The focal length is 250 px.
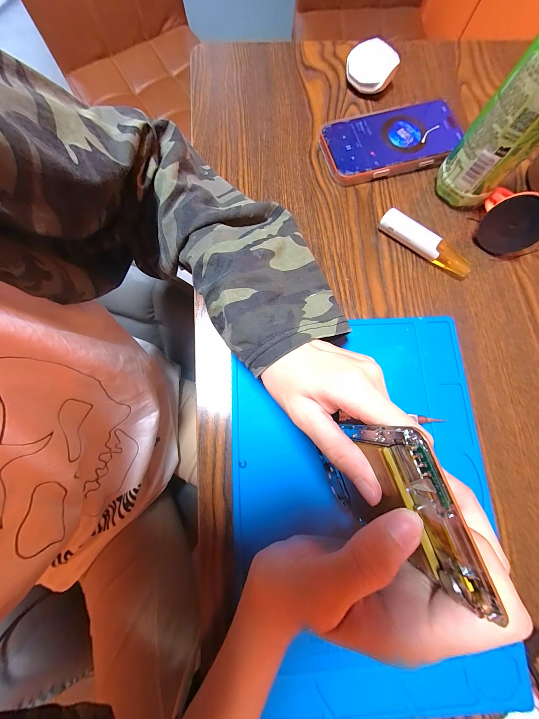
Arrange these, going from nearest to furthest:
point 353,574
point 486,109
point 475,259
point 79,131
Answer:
1. point 353,574
2. point 79,131
3. point 486,109
4. point 475,259

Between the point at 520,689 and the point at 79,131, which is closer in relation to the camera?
the point at 79,131

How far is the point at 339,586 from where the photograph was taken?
0.10 meters

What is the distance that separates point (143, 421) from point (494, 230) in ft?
1.52

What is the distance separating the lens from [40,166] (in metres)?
0.14

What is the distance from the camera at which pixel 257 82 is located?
0.32 metres

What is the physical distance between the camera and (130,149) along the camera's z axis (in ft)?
0.62

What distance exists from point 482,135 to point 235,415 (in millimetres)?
345

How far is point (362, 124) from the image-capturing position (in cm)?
29.7

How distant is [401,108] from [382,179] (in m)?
0.09

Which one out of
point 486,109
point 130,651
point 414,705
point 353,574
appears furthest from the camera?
point 130,651

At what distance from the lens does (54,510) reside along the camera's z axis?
0.25m

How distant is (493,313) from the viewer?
26.6 cm

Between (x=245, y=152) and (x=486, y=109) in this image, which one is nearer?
(x=486, y=109)

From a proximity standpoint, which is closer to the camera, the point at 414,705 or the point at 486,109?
the point at 414,705

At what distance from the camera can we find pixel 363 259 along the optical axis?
0.28 m

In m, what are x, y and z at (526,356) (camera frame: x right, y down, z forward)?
(0.262, -0.003, 0.258)

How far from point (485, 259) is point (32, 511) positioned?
518 millimetres

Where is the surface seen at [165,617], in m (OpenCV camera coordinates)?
(-0.138, 0.340, 0.333)

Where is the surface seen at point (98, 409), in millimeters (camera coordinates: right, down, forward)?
(-184, 54, 270)

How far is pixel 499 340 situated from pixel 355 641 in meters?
0.29

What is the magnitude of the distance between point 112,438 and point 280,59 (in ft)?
1.74

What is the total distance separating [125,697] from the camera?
298 mm
